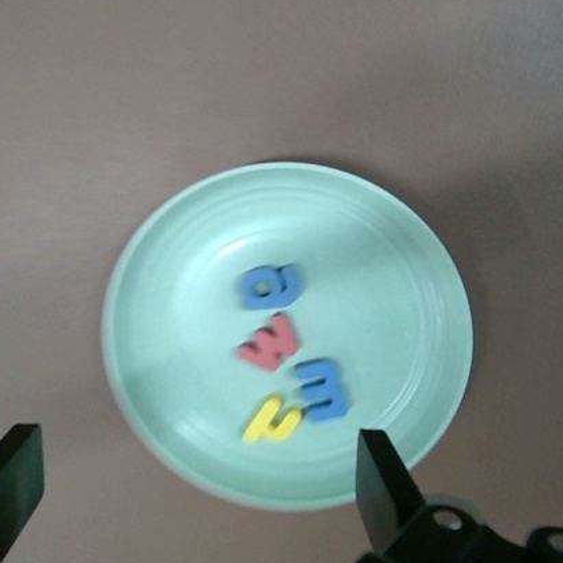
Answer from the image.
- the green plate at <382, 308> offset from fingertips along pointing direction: 141 mm
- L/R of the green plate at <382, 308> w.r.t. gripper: right
